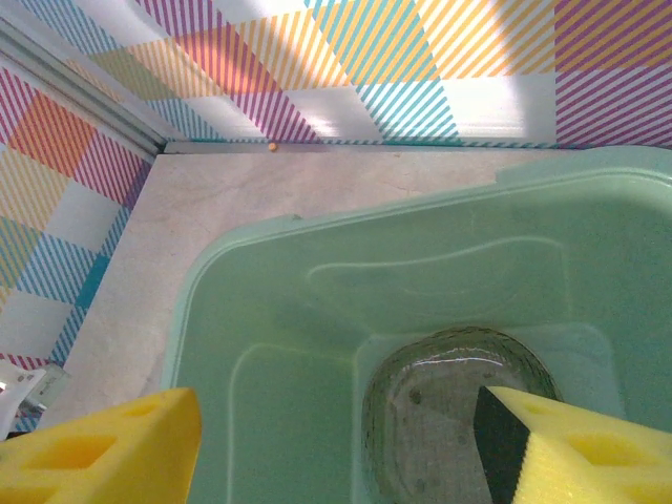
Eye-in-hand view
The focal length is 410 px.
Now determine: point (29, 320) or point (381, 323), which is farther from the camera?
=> I'd go with point (29, 320).
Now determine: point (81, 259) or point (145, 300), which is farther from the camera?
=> I'd go with point (81, 259).
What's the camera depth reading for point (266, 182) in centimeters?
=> Point (266, 182) sits about 51.8 centimetres away.
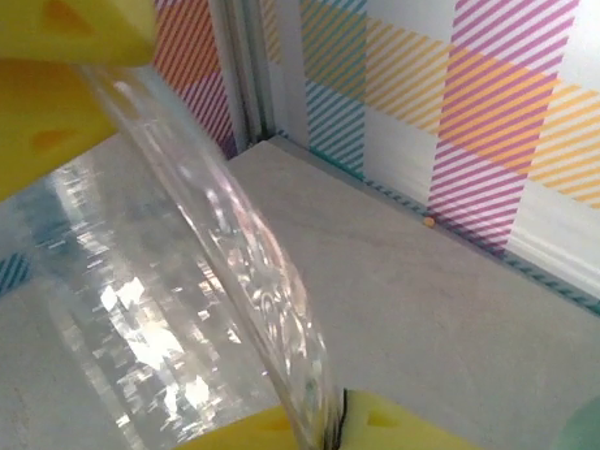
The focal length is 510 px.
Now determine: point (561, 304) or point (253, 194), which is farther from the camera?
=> I'd go with point (253, 194).
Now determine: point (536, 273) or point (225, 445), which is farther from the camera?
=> I'd go with point (536, 273).
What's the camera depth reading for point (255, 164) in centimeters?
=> Point (255, 164) sits about 58.1 centimetres away.
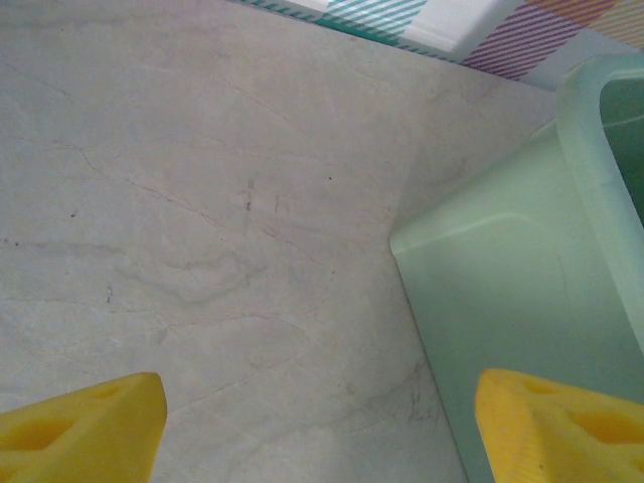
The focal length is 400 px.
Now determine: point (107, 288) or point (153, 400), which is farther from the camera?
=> I'd go with point (107, 288).
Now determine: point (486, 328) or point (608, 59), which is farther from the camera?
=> I'd go with point (486, 328).
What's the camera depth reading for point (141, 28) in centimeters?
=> Point (141, 28) sits about 30.7 centimetres away.
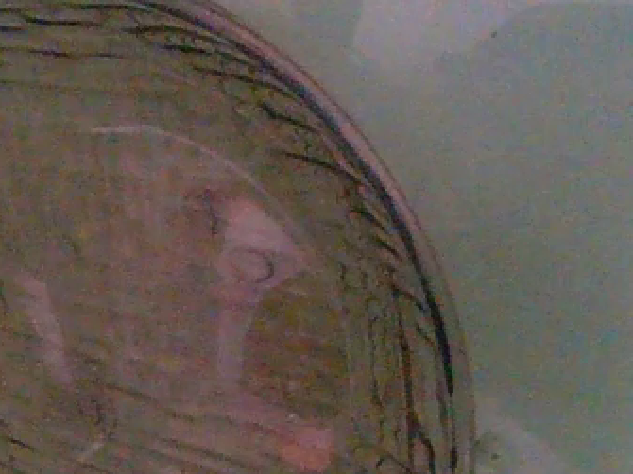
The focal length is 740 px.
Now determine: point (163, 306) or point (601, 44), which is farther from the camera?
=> I'd go with point (163, 306).
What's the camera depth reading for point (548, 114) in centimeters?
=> Point (548, 114) sits about 11.4 centimetres away.
